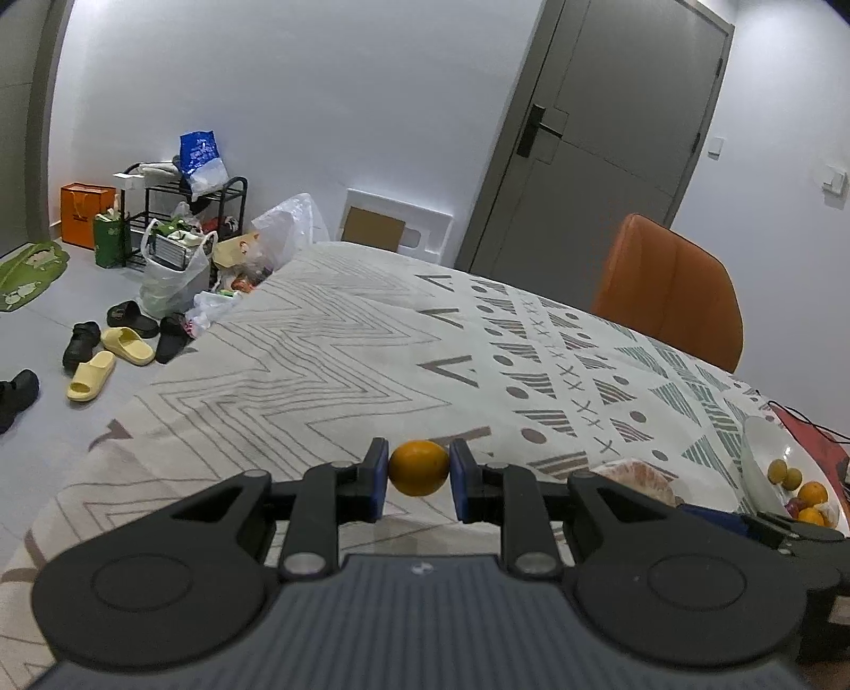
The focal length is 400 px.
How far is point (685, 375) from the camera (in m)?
0.423
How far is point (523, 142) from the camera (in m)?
1.390
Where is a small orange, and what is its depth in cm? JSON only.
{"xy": [417, 463], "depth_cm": 12.9}
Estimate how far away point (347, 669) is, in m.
0.037
